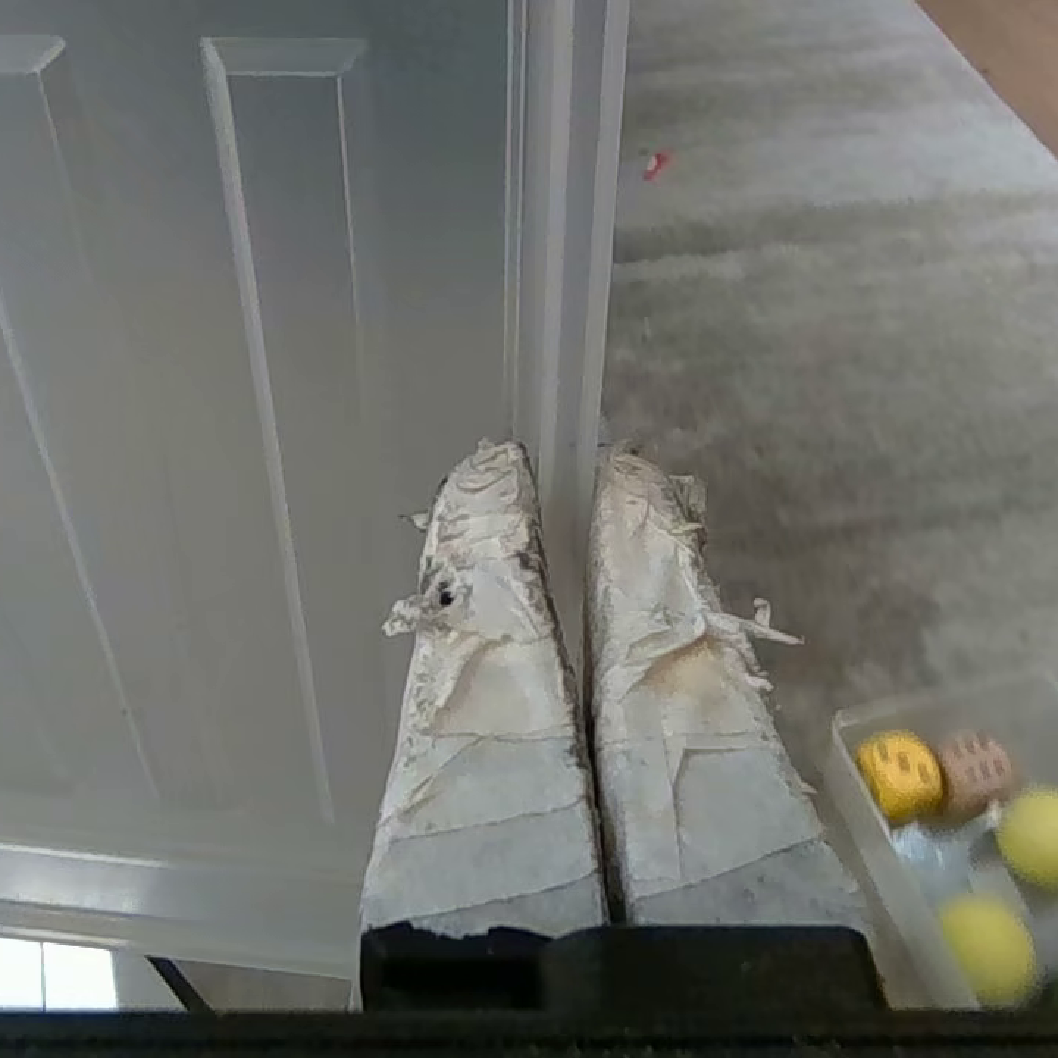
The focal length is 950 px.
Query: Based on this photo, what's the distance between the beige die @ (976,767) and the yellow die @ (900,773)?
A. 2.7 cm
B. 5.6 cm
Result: B
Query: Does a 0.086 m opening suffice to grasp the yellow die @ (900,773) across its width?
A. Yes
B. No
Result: A
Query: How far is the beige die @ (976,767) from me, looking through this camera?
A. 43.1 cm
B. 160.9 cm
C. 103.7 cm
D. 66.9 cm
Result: D
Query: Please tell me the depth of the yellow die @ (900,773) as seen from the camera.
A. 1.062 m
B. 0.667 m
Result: B
